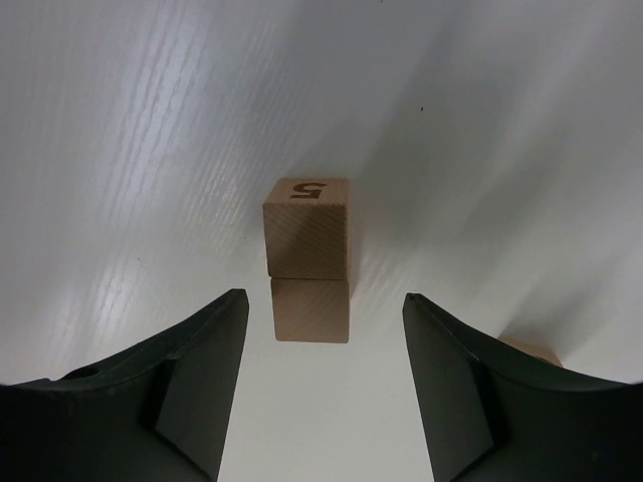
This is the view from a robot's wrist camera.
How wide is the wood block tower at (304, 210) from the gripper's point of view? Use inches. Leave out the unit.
1.2
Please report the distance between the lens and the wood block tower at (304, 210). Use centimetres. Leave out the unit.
13.4
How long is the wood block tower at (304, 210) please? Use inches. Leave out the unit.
2.5
